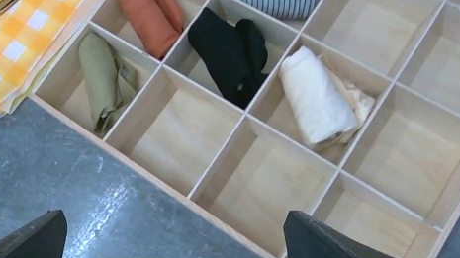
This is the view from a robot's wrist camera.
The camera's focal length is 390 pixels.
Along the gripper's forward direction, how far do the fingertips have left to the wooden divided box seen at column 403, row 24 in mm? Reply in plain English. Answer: 339 mm.
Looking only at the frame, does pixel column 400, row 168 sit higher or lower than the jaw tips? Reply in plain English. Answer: In the frame, pixel column 400, row 168 appears higher than the jaw tips.
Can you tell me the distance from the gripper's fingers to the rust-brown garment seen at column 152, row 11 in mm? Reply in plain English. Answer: Something like 365 mm.
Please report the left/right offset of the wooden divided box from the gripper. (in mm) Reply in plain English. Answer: I'd say 268 mm to the right.
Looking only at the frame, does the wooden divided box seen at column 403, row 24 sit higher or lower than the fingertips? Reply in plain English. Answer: In the frame, the wooden divided box seen at column 403, row 24 appears higher than the fingertips.
